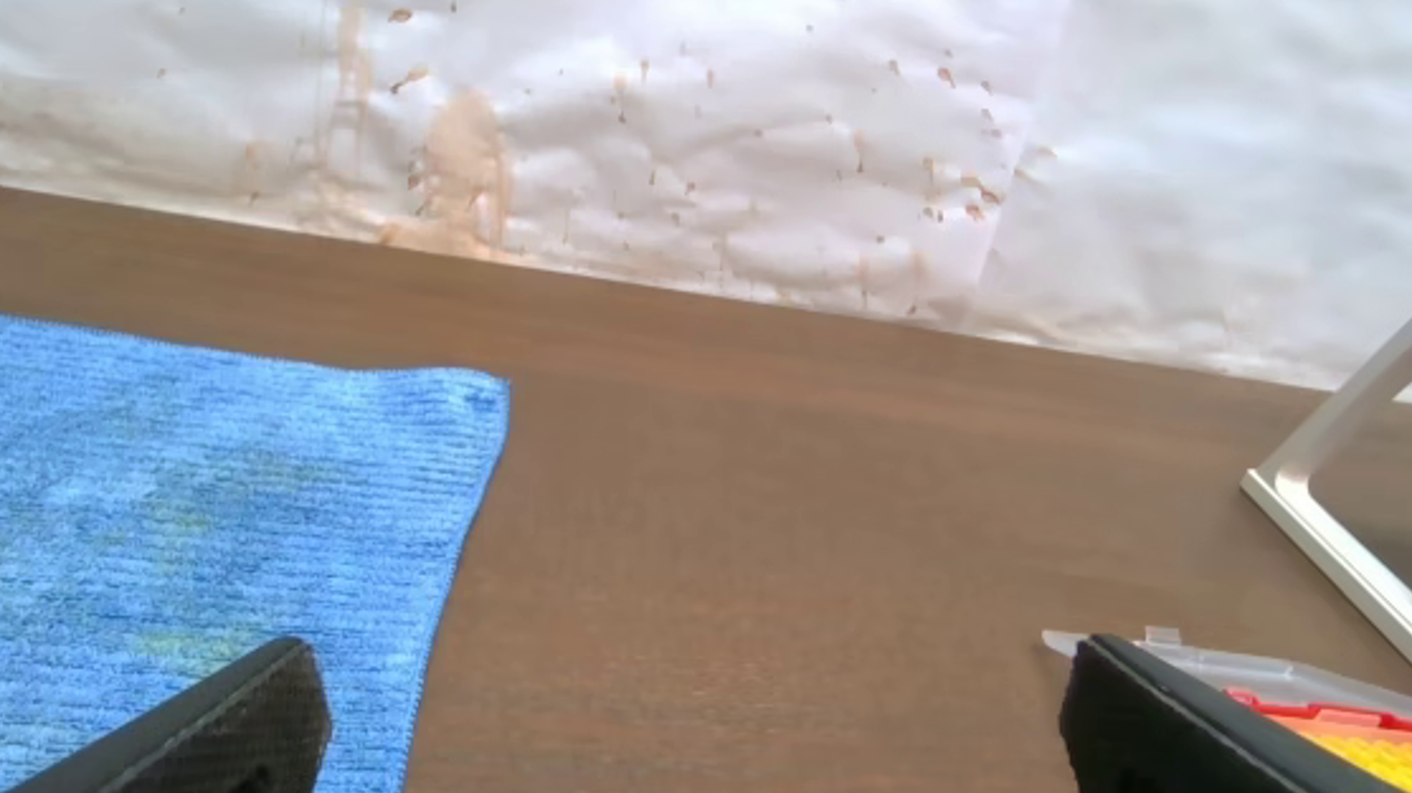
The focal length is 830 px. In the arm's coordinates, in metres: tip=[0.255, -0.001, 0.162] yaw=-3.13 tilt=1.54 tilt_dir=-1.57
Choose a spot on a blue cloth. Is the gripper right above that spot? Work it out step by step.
Blue cloth: at (166, 505)
Spot straight below the gripper: below the picture
Error right in the picture ≈ -0.196 m
Error up in the picture ≈ 0.191 m
Picture right, in the arm's axes = (cos(yaw), sin(yaw)) = (cos(-3.13), sin(-3.13)) = (-1.000, -0.012)
Picture up, in the arm's axes = (-sin(yaw), cos(yaw)) = (0.012, -1.000)
Move = error right × picture right + error up × picture up = -0.196 × (-1.000, -0.012) + 0.191 × (0.012, -1.000) = (0.198, -0.189) m
New position = tip + move = (0.255, -0.001) + (0.198, -0.189) = (0.453, -0.190) m
Length of the move = √(0.198² + (-0.189)²) = 0.274 m
Lined up (within 0.02 m)? 0.274 ≥ 0.02, so no
